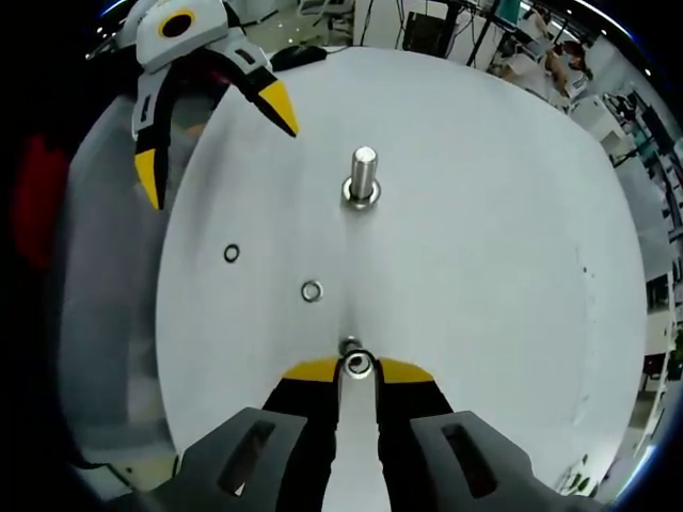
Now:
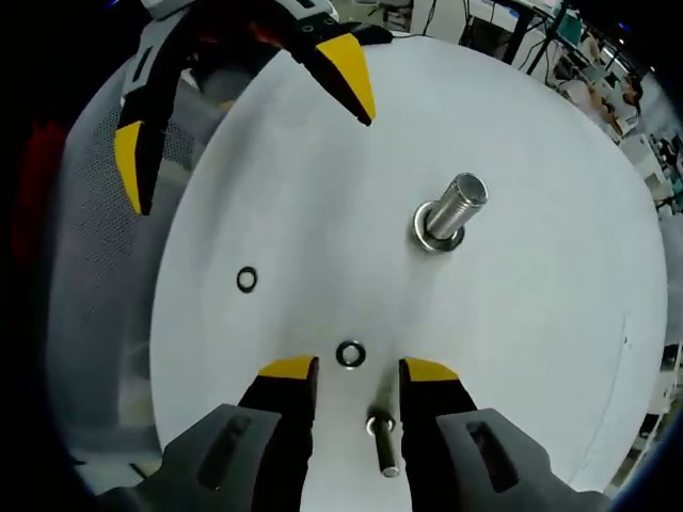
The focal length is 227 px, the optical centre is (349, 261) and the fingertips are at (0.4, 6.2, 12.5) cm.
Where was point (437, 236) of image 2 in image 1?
[360, 196]
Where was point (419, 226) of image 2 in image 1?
[347, 193]
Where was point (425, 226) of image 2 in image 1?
[350, 192]
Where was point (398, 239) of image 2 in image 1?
[335, 203]
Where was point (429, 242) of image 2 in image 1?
[357, 202]
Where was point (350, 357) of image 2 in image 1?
[311, 293]
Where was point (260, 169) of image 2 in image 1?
[233, 173]
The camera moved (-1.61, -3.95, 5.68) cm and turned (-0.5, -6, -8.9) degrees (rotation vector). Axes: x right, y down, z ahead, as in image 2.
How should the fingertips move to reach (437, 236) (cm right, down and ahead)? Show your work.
In image 1: (360, 196)
Lens distortion: small
Corrected for the turn = (360, 196) rotated by (0.5, 6, 8.9) degrees = (394, 197)
Shift in x = 394 - 437 = -43 px
Pixels from centre = 394 - 349 = 45 px
Depth = (focal length × move right - pixels from centre × move ahead) / shift = (227 × (-1.61) - 45 × 5.68) / (-43) = (-365.47 - 255.6) / (-43) = -621.07 / (-43) = 14.4 cm
Right of the camera ≈ 5.9 cm
Down from the camera ≈ -1.7 cm
Offset = (right, down, depth) - fingertips = (5.9, -1.7, 14.4) - (0.4, 6.2, 12.5) = (5.5, -7.9, 1.9) cm
Is that point where the fingertips would close? no
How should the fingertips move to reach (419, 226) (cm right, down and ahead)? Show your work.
In image 1: (347, 193)
Lens distortion: too large to triangulate
Depth by eye ≈ 14.0 cm
Right of the camera ≈ 4.5 cm
Down from the camera ≈ -2.2 cm
Offset = (right, down, depth) - fingertips = (4.5, -2.2, 14.0) - (0.4, 6.2, 12.5) = (4.1, -8.4, 1.5) cm
Is that point where the fingertips would close? no
